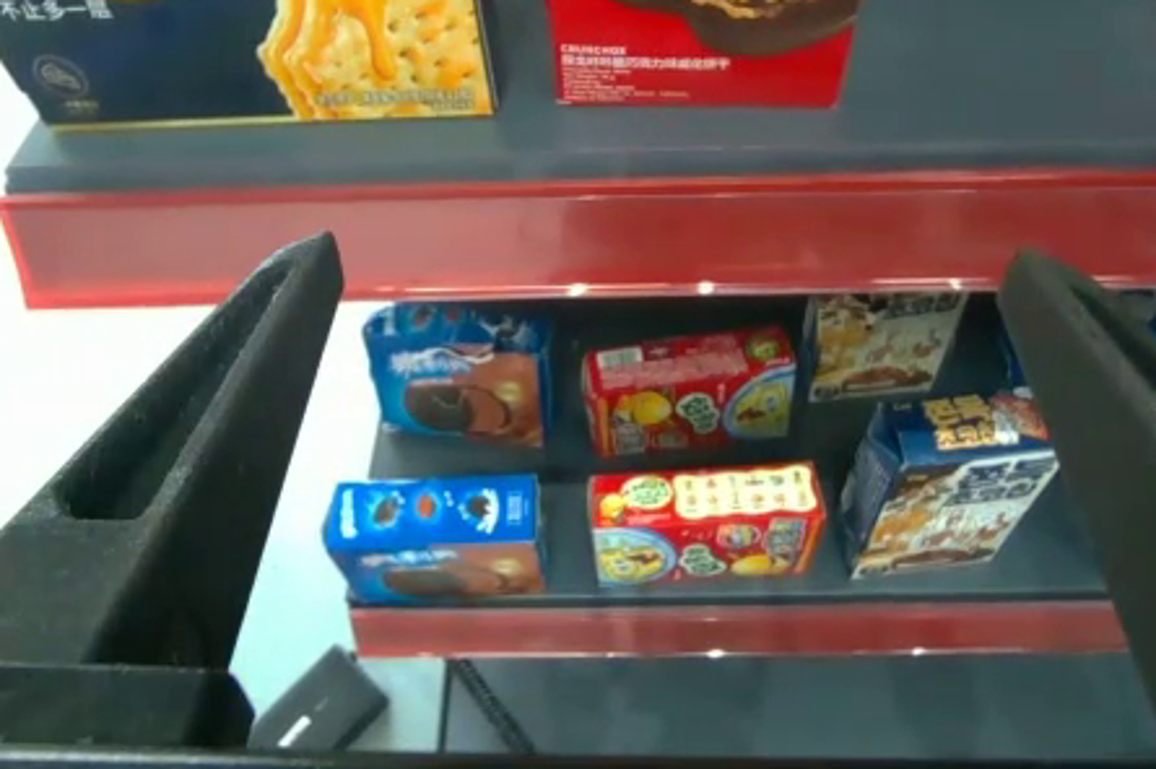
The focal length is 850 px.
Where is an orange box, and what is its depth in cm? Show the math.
Position in the image: (715, 520)
Edges: (594, 532), (825, 516)
Apparent span = √((825 - 594)² + (532 - 516)²) = 232 px
Real span ≈ 14.1 cm
Depth = focal length × real span / apparent span = 850 × 14.1 / 232 = 51.7 cm
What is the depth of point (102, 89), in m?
0.280
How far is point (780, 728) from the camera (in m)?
0.841
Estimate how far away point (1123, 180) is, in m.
0.267
